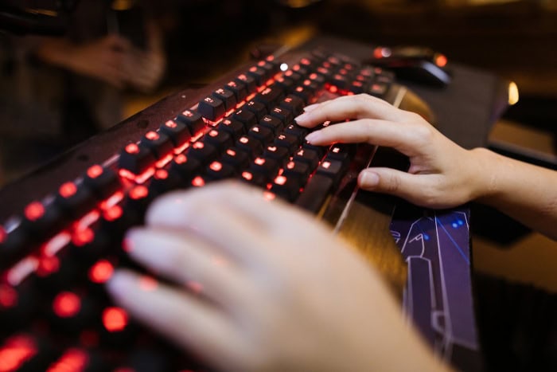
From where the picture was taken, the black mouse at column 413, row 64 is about eighty centimetres away.
